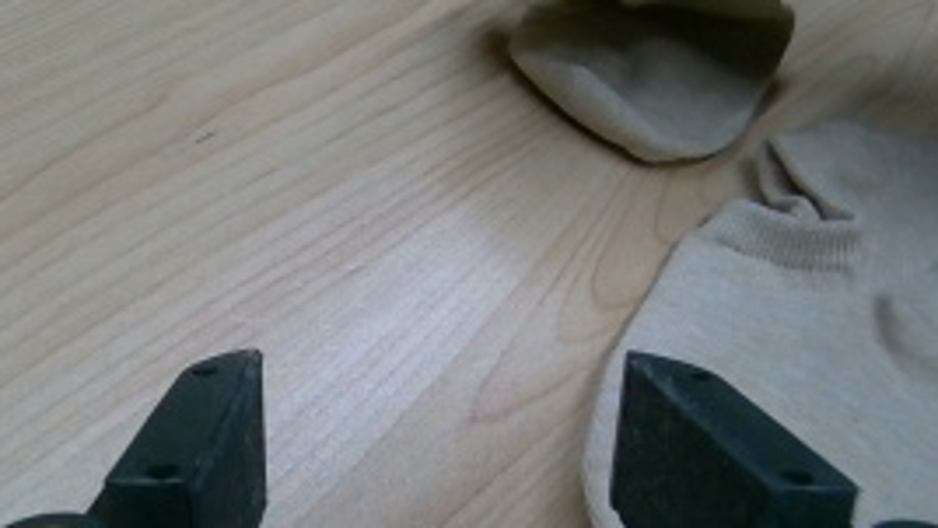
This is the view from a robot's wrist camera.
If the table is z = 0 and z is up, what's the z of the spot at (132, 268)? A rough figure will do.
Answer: It's 0 cm up.
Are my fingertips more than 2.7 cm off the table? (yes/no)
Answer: yes
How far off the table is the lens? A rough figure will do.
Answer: The camera is at 14 cm.
